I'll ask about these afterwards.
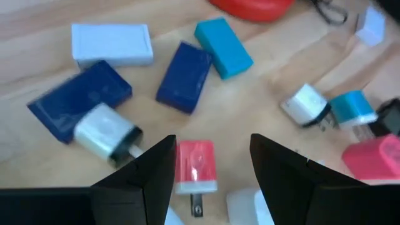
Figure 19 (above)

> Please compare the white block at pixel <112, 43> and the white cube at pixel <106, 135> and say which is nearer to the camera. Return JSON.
{"estimate": "white cube"}
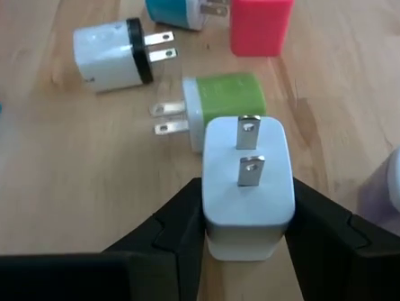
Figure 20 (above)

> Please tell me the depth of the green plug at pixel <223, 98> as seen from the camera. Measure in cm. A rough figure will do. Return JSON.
{"estimate_cm": 12}
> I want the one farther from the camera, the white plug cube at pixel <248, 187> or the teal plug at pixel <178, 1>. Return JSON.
{"estimate": "teal plug"}
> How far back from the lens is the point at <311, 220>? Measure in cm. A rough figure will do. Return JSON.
{"estimate_cm": 7}
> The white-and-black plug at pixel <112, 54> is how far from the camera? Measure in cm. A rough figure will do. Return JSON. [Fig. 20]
{"estimate_cm": 15}
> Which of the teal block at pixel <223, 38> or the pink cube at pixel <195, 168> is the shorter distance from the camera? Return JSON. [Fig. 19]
{"estimate": "pink cube"}
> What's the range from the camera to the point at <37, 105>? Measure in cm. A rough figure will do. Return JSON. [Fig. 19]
{"estimate_cm": 14}
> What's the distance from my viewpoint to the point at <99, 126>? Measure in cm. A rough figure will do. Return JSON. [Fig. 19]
{"estimate_cm": 13}
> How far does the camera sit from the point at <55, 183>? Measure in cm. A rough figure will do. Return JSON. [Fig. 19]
{"estimate_cm": 14}
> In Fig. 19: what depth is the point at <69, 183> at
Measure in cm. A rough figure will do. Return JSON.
{"estimate_cm": 14}
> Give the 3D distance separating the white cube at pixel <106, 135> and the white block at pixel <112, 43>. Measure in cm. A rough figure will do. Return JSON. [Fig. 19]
{"estimate_cm": 8}
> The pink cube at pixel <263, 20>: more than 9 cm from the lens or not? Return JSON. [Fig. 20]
{"estimate": true}
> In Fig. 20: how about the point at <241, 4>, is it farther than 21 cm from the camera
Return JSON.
{"estimate": false}
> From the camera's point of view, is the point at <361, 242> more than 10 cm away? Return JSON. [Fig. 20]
{"estimate": false}
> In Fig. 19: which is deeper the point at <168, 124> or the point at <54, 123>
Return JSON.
{"estimate": "point at <168, 124>"}
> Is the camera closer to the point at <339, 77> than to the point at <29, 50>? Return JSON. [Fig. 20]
{"estimate": true}
